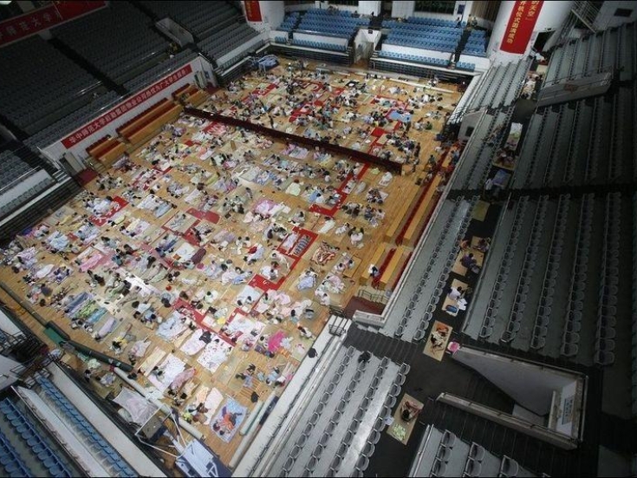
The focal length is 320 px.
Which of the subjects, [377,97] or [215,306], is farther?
[377,97]

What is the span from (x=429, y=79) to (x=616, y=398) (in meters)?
22.8

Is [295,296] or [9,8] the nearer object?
[295,296]

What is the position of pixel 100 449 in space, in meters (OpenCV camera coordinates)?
(-6.49, 6.27, 9.35)

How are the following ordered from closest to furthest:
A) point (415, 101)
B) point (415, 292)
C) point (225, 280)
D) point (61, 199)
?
point (415, 292) < point (225, 280) < point (61, 199) < point (415, 101)

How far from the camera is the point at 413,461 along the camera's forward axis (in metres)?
8.56

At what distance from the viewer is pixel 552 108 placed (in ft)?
60.7

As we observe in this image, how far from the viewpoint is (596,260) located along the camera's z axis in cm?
1088

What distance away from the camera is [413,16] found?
2619cm

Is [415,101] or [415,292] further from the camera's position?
[415,101]

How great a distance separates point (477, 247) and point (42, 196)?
22326 millimetres

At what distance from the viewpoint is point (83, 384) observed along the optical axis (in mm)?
11374

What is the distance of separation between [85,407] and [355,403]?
889cm

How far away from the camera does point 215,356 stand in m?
12.2

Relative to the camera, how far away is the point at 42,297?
1415 cm

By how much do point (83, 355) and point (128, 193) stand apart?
9.48 m

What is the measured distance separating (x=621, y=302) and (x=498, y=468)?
583 cm

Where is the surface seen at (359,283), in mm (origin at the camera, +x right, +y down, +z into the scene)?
(1726, 1909, 14112)

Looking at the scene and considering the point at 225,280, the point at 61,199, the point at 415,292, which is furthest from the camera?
the point at 61,199

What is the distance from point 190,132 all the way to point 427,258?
17919 millimetres

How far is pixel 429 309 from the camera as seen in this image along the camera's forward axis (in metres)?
11.4

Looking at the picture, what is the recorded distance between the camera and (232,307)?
13537 millimetres

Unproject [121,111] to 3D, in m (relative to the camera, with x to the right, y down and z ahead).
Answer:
(-13.07, -8.45, 20.89)
